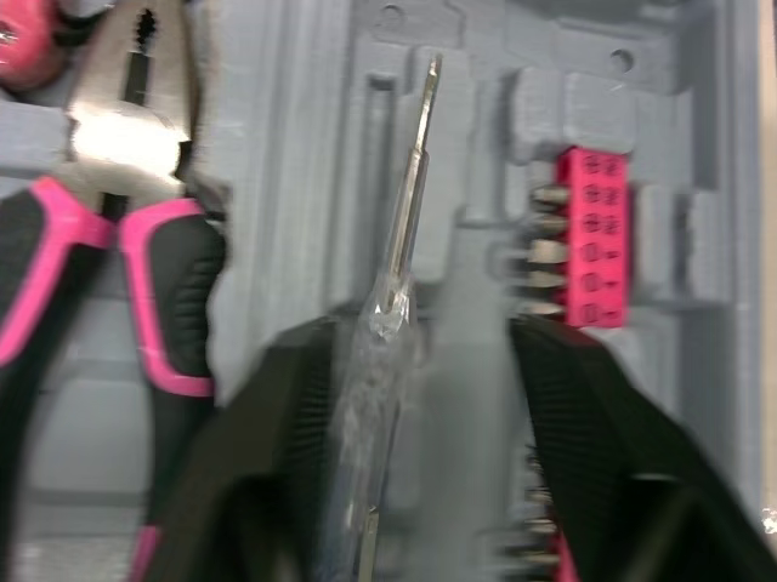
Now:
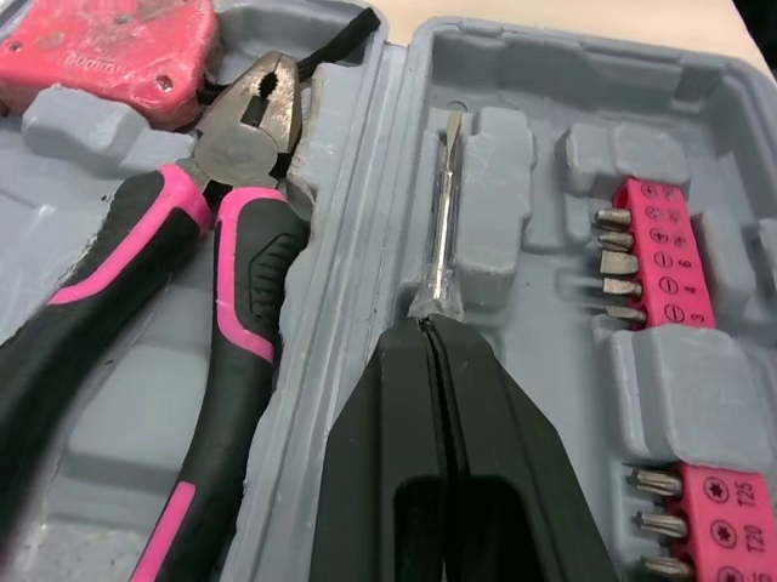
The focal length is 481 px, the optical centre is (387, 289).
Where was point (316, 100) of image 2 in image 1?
[213, 47]
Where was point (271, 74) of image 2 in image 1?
[148, 13]
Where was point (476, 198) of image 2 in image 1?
[406, 188]
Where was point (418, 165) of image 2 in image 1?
[341, 146]
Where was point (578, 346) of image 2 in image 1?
[499, 344]
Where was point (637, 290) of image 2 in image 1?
[561, 284]
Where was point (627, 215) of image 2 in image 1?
[564, 194]
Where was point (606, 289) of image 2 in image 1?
[532, 282]
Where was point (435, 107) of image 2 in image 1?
[364, 31]
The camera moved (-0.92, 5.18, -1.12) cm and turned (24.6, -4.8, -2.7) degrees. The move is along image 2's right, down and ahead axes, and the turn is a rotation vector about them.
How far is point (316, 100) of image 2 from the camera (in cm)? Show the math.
Match in image 1: (213, 47)
Lens distortion: small
Corrected for the turn = (213, 47) rotated by (-24.6, 4.8, 2.7) degrees = (279, 268)
Shift in y = 268 − 100 = 168 px
Pixels from centre = 268 − 289 = -21 px
Depth = (focal length × move down − pixels from centre × move ahead) / shift = (481 × 5.18 − (-21) × (-1.12)) / 168 = (2491.58 − 23.52) / 168 = 2468.06 / 168 = 14.7 cm
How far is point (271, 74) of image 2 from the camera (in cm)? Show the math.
Match in image 1: (148, 13)
Lens distortion: small
Corrected for the turn = (148, 13) rotated by (-24.6, 4.8, 2.7) degrees = (230, 241)
Shift in y = 241 − 74 = 167 px
Pixels from centre = 241 − 289 = -48 px
Depth = (focal length × move down − pixels from centre × move ahead) / shift = (481 × 5.18 − (-48) × (-1.12)) / 167 = (2491.58 − 53.76) / 167 = 2437.82 / 167 = 14.6 cm
